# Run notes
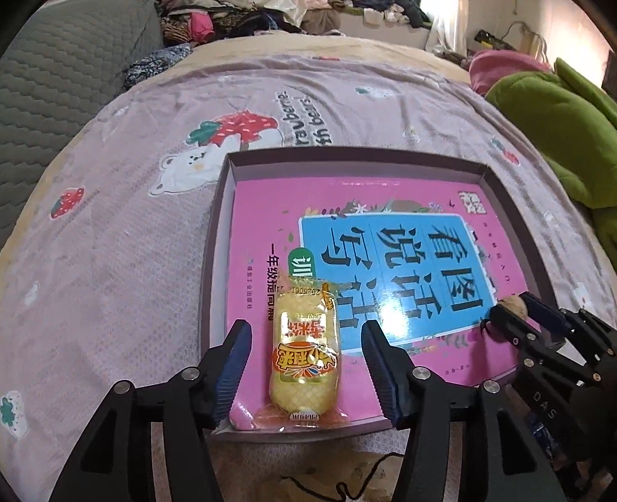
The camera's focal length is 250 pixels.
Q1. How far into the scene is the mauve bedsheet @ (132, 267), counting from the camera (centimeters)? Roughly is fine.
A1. 17 cm.

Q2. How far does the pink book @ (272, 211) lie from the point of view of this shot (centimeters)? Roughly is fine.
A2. 21 cm.

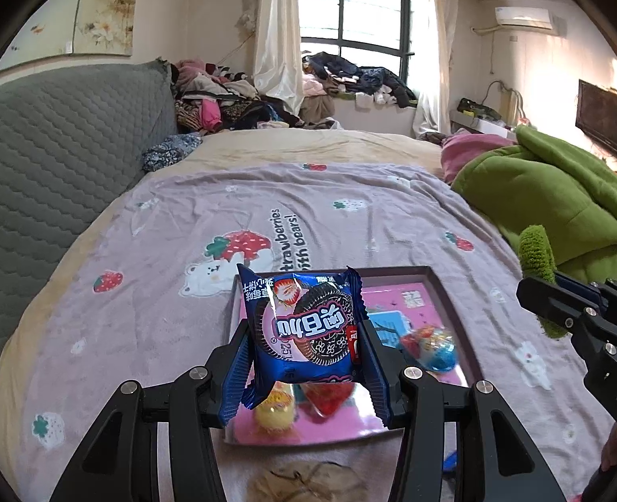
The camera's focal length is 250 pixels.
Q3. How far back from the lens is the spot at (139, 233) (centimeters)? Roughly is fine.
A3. 45 cm.

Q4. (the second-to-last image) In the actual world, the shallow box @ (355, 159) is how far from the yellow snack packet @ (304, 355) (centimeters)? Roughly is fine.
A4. 18 cm.

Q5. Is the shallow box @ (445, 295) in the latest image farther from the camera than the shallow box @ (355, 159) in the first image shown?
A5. Yes.

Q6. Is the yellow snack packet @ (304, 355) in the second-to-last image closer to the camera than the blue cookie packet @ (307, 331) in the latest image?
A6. No.

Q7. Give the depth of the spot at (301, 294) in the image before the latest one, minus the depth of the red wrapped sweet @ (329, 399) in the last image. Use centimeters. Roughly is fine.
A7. -6 cm.

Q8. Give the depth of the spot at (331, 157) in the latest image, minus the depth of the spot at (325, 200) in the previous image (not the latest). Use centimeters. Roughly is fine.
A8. 66 cm.

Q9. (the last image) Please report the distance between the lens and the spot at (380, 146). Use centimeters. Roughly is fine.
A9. 108 cm.

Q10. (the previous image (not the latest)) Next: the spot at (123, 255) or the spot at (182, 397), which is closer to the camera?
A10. The spot at (182, 397).

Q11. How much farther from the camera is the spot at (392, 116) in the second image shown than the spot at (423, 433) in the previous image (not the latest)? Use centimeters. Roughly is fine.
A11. 232 cm.

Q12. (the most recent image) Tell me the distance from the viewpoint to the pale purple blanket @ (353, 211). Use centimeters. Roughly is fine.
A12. 53 cm.

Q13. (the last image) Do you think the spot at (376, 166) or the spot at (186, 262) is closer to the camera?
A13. The spot at (186, 262).

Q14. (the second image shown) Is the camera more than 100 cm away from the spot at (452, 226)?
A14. No.

